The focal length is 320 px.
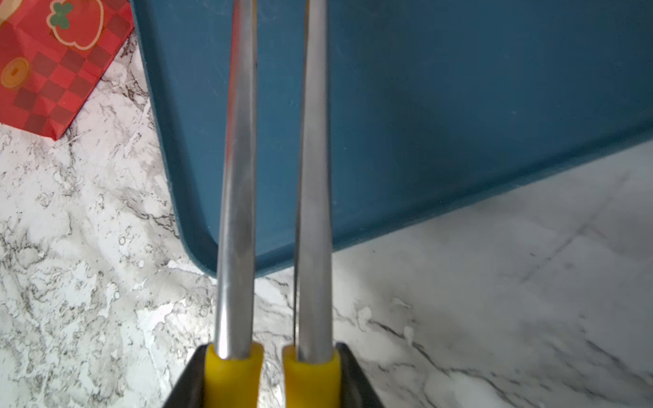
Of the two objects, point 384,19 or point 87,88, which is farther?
point 87,88

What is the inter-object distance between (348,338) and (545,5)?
0.151m

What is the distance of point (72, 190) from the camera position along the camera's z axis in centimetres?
19.3

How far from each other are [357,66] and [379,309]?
105 millimetres

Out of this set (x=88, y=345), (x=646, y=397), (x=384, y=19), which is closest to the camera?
(x=646, y=397)

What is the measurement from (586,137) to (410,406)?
0.380 feet

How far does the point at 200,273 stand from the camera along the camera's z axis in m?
0.165

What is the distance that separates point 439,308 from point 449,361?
0.018 meters

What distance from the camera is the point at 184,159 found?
17.1cm

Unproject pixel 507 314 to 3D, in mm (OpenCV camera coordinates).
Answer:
(66, 38, 135)

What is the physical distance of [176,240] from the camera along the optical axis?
0.170 m

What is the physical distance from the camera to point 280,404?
0.148 m

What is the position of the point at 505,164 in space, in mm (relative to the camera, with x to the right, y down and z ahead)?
(68, -15, 137)

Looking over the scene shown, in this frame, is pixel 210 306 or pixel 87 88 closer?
pixel 210 306

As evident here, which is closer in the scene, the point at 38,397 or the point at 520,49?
the point at 520,49

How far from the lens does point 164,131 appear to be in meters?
0.168

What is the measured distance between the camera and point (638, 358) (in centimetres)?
12.7

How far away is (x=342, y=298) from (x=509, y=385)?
0.065 meters

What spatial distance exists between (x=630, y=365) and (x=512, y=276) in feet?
0.128

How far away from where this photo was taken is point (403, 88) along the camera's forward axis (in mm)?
149

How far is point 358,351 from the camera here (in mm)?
144

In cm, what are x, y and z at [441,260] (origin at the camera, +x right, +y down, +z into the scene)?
(4.5, 2.1, 14.1)

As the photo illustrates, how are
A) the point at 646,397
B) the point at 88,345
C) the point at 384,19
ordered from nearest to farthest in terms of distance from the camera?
the point at 646,397 → the point at 384,19 → the point at 88,345
